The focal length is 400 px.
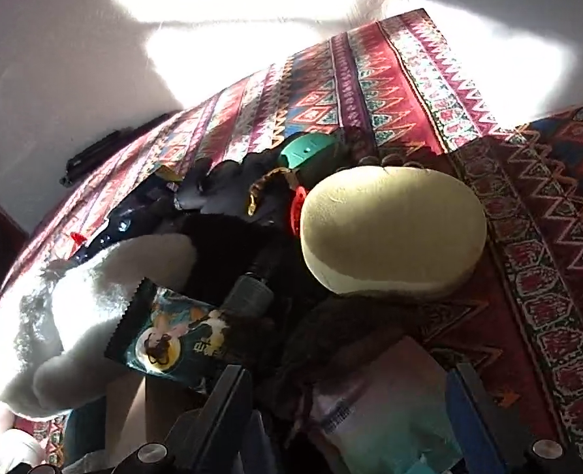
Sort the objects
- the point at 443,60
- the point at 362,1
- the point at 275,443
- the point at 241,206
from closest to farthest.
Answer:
the point at 275,443 → the point at 241,206 → the point at 443,60 → the point at 362,1

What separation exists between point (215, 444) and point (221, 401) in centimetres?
1.4

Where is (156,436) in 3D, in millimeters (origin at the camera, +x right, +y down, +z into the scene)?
(-74, 101, 183)

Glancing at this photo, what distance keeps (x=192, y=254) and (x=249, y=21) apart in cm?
56.7

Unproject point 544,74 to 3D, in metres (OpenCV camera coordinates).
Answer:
(0.216, -0.151, 0.282)

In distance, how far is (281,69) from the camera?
1.943 ft

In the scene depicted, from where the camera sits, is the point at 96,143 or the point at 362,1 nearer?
the point at 362,1

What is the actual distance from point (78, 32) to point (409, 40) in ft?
2.125

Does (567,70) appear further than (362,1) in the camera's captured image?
No

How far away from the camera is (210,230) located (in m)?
0.306

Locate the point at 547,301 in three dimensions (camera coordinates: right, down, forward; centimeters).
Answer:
(13.5, 3.2, 18.0)

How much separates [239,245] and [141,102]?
65.0 cm

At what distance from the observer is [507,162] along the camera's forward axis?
25.8cm

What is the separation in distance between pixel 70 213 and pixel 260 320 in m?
0.583

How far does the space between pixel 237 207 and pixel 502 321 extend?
0.661 feet

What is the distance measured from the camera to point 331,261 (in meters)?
0.208

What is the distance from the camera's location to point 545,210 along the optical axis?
0.216 meters

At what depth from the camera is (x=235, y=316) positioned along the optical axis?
0.726 feet

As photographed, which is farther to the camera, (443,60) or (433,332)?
(443,60)

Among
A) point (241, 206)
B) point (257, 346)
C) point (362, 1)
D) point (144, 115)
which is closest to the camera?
point (257, 346)

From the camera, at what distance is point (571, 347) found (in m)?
0.158

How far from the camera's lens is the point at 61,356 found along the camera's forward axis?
9.44 inches

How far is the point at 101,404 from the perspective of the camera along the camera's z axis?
235mm
